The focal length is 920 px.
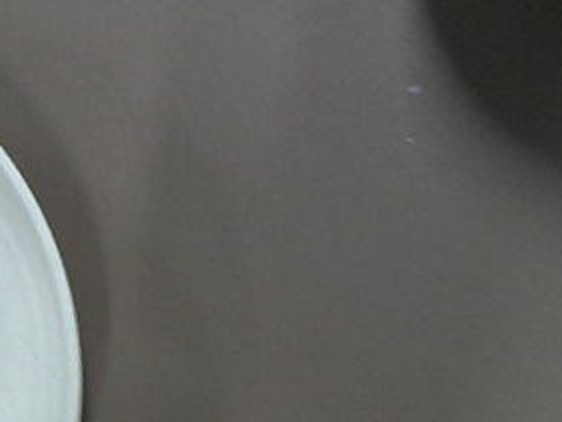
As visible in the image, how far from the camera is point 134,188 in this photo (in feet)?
0.89

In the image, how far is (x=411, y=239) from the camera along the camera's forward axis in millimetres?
260

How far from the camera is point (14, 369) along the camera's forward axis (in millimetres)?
269

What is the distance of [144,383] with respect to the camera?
267mm

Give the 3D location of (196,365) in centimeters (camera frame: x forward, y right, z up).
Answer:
(26.5, -2.5, -4.5)

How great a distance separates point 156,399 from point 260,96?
0.305 feet

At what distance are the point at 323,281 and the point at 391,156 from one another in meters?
0.04

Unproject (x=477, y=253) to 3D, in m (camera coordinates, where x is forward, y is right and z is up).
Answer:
(0.257, 0.055, -0.012)

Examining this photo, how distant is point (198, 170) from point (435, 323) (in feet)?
0.27

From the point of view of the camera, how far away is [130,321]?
269 mm

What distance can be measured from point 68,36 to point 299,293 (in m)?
0.10

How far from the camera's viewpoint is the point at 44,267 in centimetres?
25.4

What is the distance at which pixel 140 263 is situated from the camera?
0.27 m

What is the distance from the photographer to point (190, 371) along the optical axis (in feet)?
0.87

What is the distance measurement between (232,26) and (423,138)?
6.4 cm

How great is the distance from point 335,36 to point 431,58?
0.03 metres

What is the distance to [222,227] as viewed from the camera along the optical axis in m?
0.27

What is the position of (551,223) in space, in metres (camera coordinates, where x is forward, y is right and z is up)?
(0.255, 0.075, -0.004)
